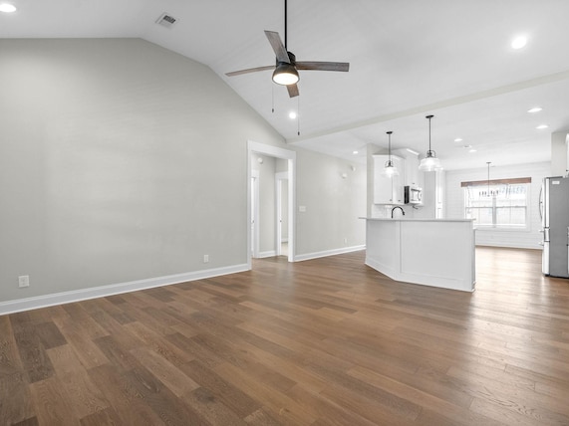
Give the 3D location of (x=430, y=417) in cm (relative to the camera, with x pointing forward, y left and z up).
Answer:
(153, -78, -109)

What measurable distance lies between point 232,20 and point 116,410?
430 cm

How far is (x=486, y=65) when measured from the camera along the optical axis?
3685 mm

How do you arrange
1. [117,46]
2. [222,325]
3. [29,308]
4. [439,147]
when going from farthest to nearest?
[439,147], [117,46], [29,308], [222,325]

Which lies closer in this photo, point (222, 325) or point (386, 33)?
point (222, 325)

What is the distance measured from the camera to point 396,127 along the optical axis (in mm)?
5630

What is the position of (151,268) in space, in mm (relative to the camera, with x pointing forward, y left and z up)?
(4547, 2010, -845)

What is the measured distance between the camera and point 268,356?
2265 mm

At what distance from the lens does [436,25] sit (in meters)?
3.32

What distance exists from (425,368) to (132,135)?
454cm

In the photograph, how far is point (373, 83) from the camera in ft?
14.8

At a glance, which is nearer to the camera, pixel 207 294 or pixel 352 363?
pixel 352 363

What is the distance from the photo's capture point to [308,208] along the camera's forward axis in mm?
7197

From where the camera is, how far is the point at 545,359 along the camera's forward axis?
6.89ft

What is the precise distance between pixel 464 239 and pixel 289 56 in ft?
10.8

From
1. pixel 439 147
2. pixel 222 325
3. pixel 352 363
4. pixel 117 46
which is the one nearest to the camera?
pixel 352 363

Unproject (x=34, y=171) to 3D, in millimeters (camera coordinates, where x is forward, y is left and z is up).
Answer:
(3618, 2980, 493)

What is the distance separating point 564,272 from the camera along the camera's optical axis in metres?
4.77

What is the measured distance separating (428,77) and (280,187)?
15.1ft

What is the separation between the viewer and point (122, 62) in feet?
14.0

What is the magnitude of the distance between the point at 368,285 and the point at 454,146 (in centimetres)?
469

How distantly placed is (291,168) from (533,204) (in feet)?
26.1
